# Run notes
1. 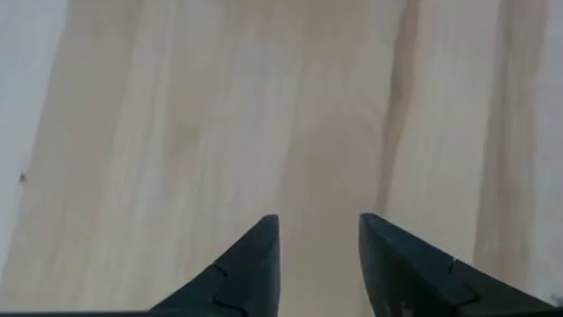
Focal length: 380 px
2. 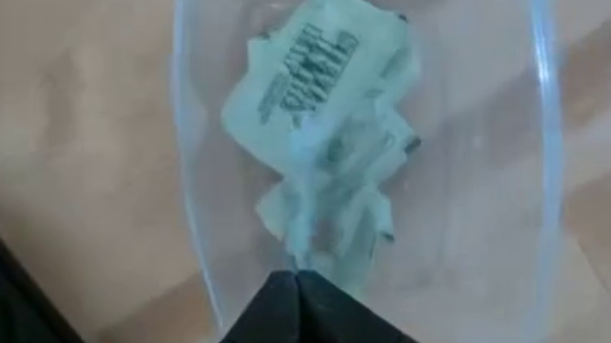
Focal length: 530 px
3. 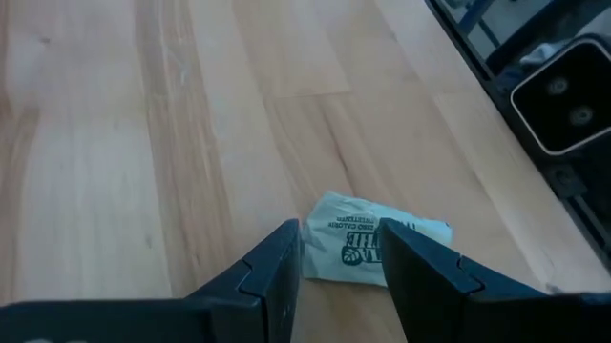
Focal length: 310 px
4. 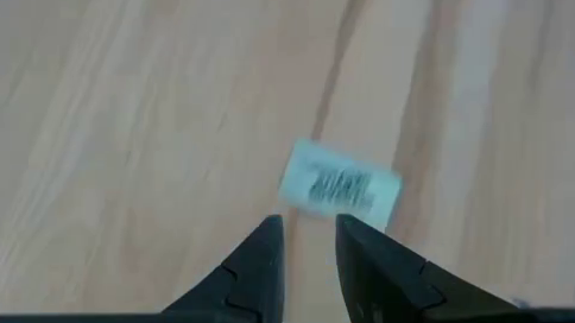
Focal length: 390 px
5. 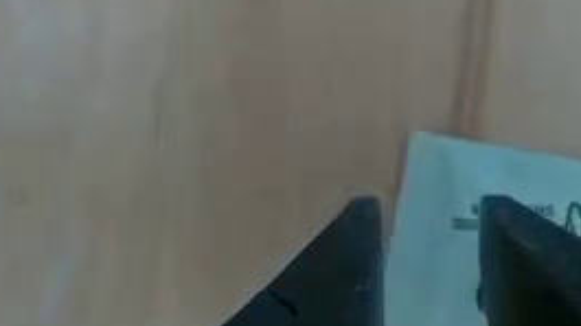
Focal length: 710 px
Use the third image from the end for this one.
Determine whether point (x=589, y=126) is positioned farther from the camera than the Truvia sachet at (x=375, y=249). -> yes
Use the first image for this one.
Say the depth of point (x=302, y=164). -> 0.184 m
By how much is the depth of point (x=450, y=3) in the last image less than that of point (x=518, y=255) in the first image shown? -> 0.055 m
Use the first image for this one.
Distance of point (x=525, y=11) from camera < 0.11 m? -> no
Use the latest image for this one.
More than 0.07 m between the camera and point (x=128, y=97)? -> yes
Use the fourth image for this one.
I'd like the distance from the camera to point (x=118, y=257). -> 0.185 m
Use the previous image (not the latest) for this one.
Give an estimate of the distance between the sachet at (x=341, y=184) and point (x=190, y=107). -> 0.088 m
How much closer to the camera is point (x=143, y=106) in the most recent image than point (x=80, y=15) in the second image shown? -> 0.057 m
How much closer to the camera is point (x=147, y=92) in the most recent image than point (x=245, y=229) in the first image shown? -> 0.071 m
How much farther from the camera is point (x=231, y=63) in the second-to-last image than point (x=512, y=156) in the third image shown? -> 0.067 m
